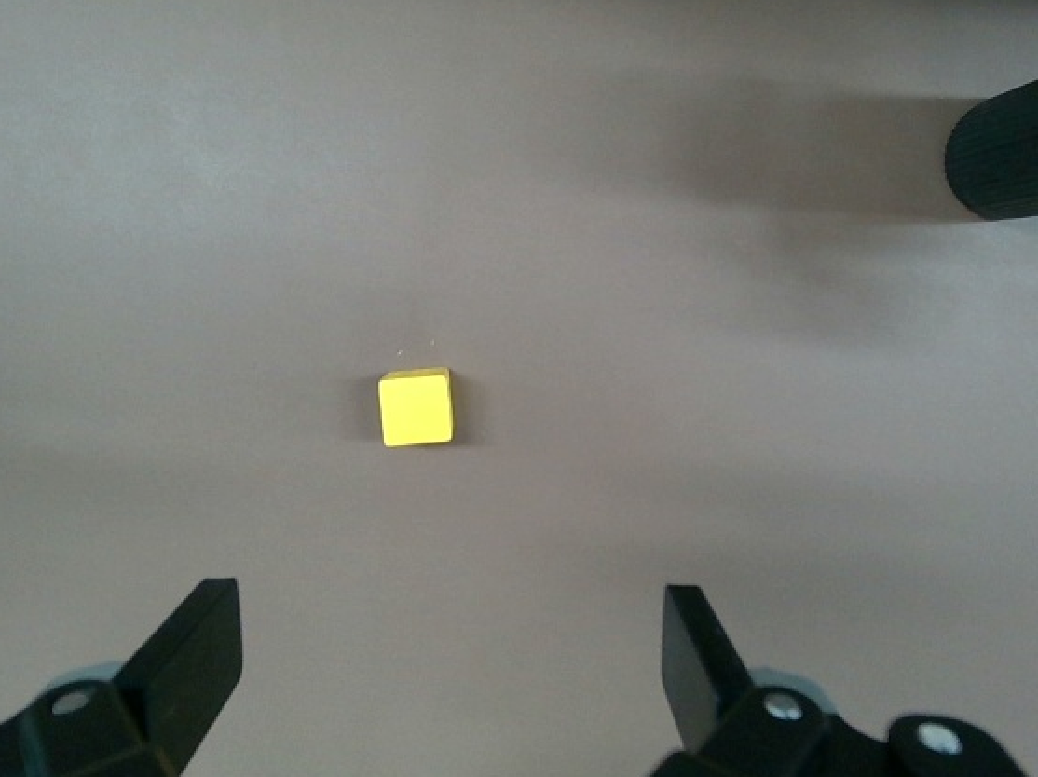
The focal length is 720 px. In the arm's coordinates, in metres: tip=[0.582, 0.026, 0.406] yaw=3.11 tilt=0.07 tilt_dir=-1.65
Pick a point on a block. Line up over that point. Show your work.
Block: at (416, 408)
Spot straight below the gripper: (486, 391)
Error right in the picture ≈ -0.050 m
Error up in the picture ≈ -0.007 m
Picture right, in the arm's axes = (cos(yaw), sin(yaw)) = (cos(3.11), sin(3.11)) = (-1.000, 0.032)
Picture up, in the arm's axes = (-sin(yaw), cos(yaw)) = (-0.032, -1.000)
Move = error right × picture right + error up × picture up = -0.050 × (-1.000, 0.032) + (-0.007) × (-0.032, -1.000) = (0.050, 0.005) m
New position = tip + move = (0.582, 0.026) + (0.050, 0.005) = (0.632, 0.031) m
Distance to move = √(0.050² + 0.005²) = 0.050 m
Lined up already (within 0.02 m)? 0.050 ≥ 0.02, so no
